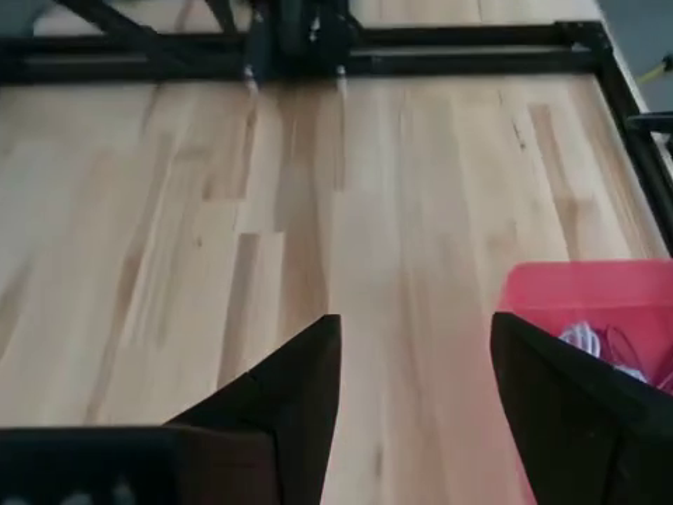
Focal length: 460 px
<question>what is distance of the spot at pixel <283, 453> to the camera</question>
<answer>6.2 cm</answer>
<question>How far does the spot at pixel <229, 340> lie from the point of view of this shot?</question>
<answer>39.2 cm</answer>
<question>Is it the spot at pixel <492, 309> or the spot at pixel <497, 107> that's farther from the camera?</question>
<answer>the spot at pixel <497, 107></answer>
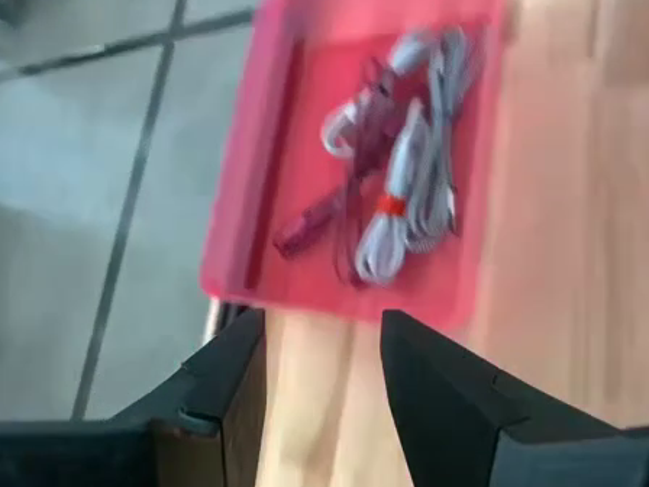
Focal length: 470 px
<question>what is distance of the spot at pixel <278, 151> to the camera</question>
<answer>40.2 cm</answer>
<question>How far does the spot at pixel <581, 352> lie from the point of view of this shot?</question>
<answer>26.9 cm</answer>
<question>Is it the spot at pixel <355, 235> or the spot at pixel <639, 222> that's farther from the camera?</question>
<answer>the spot at pixel <355, 235></answer>
